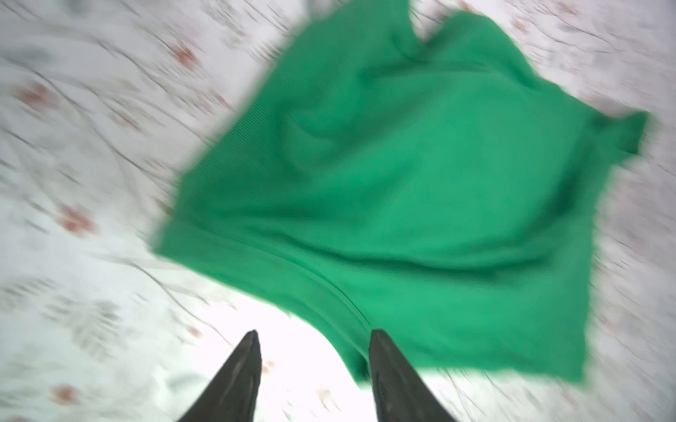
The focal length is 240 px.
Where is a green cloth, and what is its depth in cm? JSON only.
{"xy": [390, 199], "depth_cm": 19.8}
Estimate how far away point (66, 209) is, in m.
0.148
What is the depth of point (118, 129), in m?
0.156
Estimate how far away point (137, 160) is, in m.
0.159
